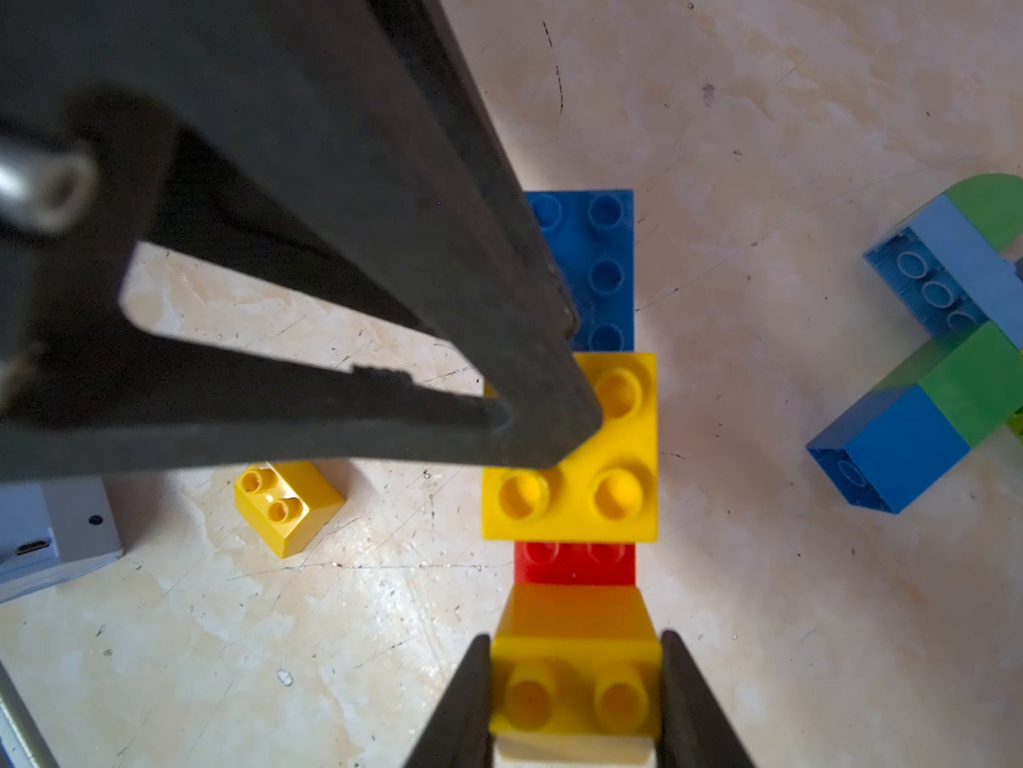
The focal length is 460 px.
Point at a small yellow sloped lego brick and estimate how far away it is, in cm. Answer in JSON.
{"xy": [288, 502], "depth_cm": 18.6}
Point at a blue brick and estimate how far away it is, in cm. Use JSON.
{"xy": [585, 221], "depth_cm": 12.4}
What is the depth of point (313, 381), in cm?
6.3
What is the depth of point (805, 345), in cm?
21.6
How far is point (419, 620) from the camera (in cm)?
21.1
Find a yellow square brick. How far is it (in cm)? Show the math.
Pixel: (576, 647)
Edges: (491, 660), (661, 663)
Size in the image = √((661 - 491)² + (663 - 660)²) = 170 px
Physical size ≈ 3.1 cm
Depth = focal length · physical size / size in the image = 460 · 3.1 / 170 = 8.4 cm
